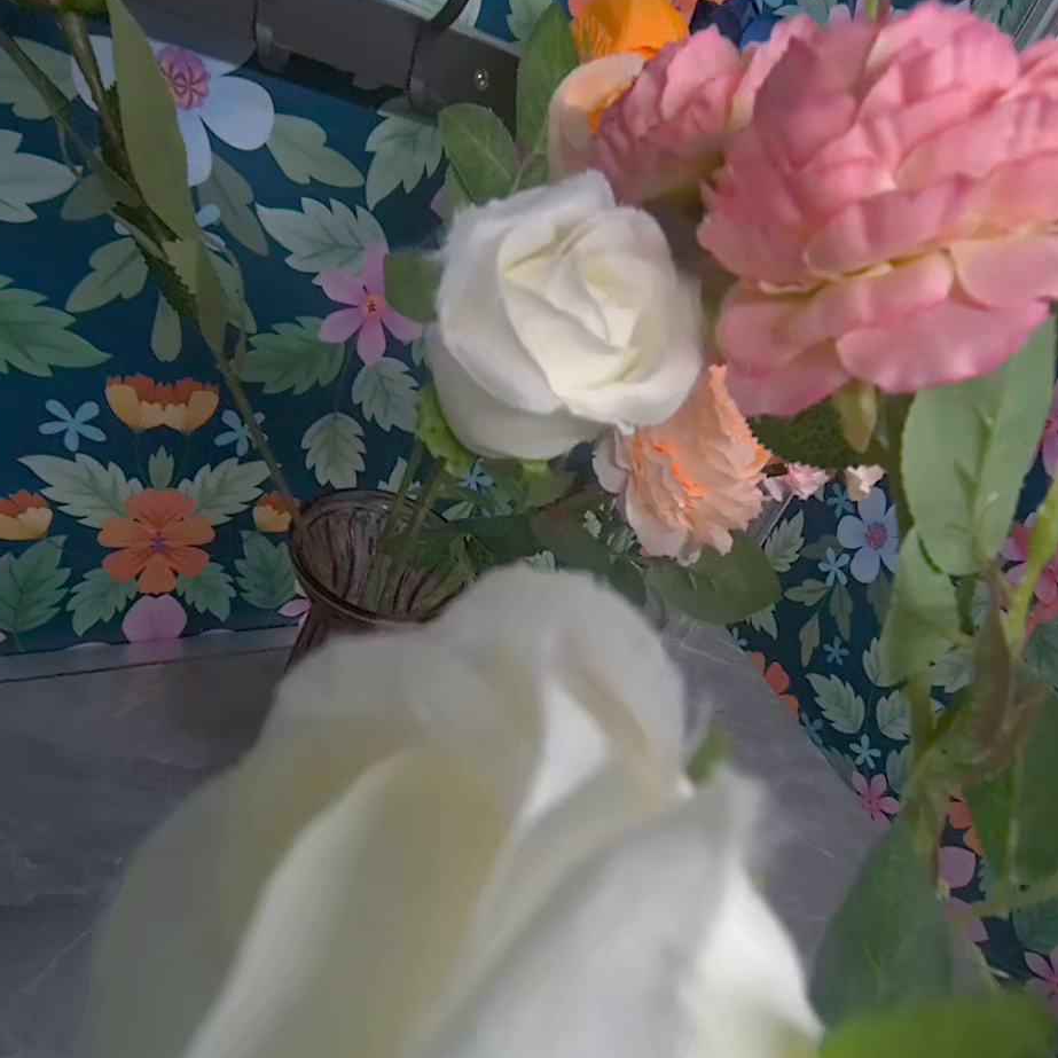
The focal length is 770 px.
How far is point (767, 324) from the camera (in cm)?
14.5
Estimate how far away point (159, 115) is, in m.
0.27
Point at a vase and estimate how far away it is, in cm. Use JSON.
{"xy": [337, 525], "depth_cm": 39.1}
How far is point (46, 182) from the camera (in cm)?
37.7
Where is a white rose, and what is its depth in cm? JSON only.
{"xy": [566, 324], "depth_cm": 13.7}
